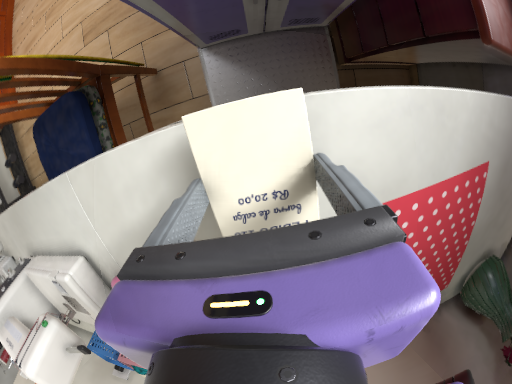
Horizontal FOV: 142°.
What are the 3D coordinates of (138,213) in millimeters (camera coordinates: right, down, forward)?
(-168, 31, 261)

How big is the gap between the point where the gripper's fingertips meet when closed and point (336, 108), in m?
0.114

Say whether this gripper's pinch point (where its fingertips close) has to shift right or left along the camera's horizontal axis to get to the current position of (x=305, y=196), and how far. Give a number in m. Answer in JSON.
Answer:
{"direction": "right", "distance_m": 0.043}

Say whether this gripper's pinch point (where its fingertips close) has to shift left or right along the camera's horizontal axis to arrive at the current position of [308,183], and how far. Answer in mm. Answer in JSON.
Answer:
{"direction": "right", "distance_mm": 44}

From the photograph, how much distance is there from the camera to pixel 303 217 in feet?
0.643

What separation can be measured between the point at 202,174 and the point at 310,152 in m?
0.095

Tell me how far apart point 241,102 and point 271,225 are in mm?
117

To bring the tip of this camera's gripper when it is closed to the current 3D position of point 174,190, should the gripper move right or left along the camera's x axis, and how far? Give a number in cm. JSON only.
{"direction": "left", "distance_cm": 10.4}

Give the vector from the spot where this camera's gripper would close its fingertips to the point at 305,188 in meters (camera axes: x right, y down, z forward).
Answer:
(0.042, 0.010, -0.003)

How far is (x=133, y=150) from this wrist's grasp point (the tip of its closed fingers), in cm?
16.2

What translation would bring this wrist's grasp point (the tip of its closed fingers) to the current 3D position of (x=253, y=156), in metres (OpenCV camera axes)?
(-0.005, -0.017, -0.016)

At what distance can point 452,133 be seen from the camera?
0.196 metres

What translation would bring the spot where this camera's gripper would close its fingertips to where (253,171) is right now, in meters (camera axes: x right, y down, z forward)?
(-0.005, -0.005, -0.010)

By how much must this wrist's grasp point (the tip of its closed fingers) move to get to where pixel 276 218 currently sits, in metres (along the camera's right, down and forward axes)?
(0.017, 0.038, 0.011)

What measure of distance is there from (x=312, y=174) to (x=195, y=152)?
0.103 metres

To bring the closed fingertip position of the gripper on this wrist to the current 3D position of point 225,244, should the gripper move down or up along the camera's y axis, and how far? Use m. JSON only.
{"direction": "down", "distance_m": 0.032}

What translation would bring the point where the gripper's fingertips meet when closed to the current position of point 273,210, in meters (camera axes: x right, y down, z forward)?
(0.014, 0.030, 0.007)

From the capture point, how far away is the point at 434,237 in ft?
0.924

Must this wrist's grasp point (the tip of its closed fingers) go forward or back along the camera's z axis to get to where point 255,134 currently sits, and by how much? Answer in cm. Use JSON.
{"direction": "back", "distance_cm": 2.4}

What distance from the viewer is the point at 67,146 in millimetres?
434
